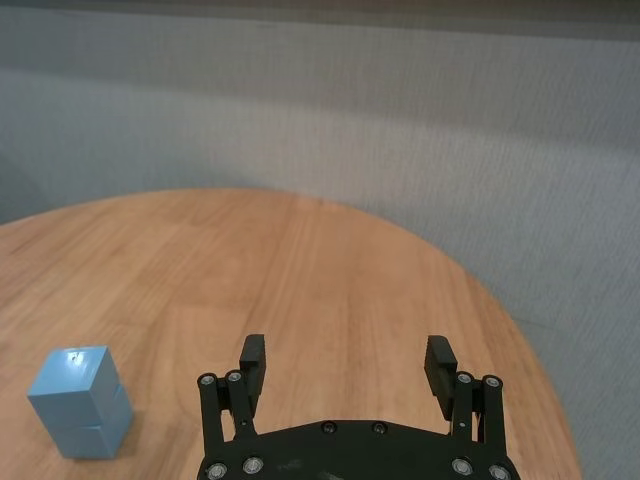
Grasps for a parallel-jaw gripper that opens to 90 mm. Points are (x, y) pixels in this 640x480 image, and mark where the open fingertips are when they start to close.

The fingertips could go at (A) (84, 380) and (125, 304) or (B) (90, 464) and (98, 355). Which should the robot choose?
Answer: B

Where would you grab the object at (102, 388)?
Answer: [[56, 469], [121, 356]]

